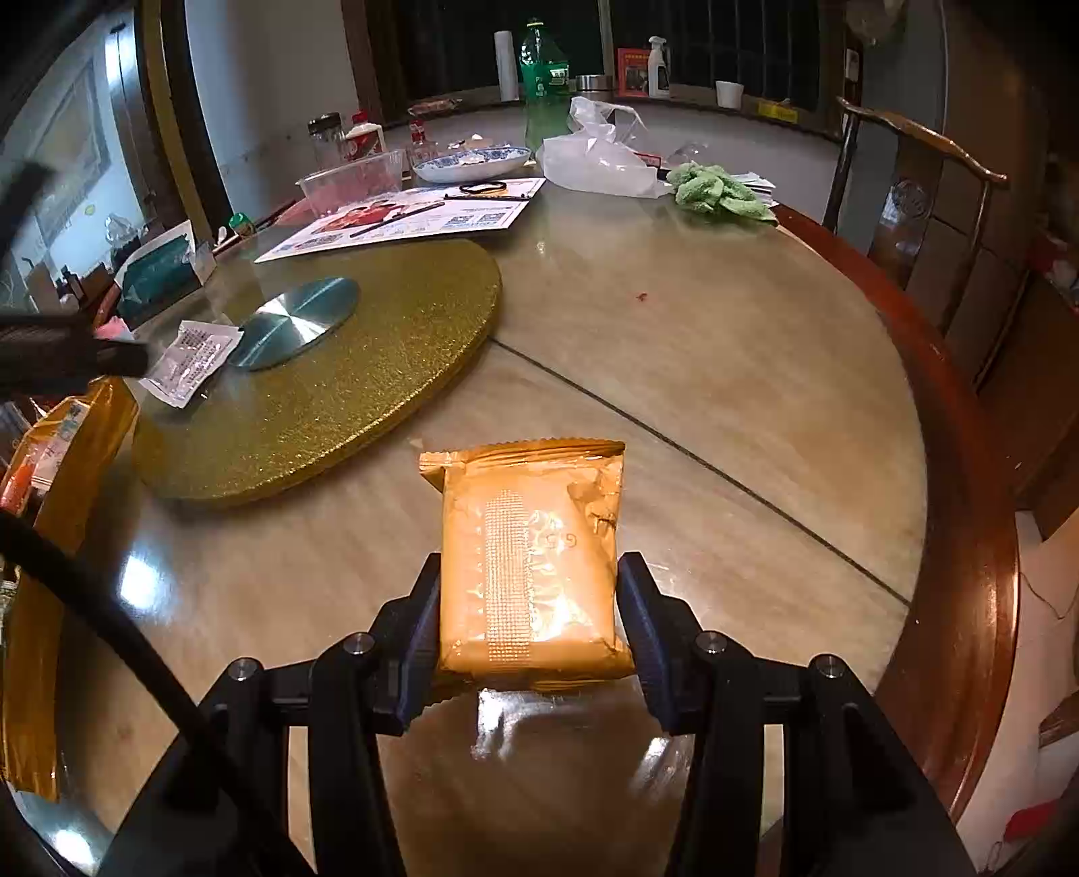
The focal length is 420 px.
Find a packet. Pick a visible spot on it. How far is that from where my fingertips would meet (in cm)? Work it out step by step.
Where the fingertips would meet: at (538, 571), depth ~ 12.9 cm
Packet: at (530, 513), depth ~ 11.3 cm
Forward = object depth - fingertip depth = 11.3 - 12.9 = -1.6 cm
Right of the fingertips ~ -0.2 cm
Down from the fingertips ~ -2.1 cm
Distance = sqrt(forward**2 + right**2 + down**2) = sqrt((-1.6)**2 + (-0.2)**2 + (-2.1)**2) = 2.6 cm
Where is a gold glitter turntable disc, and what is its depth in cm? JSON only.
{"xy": [253, 434], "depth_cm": 19.5}
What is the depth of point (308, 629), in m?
0.144
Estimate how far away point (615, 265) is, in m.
0.306
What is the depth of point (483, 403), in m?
0.216
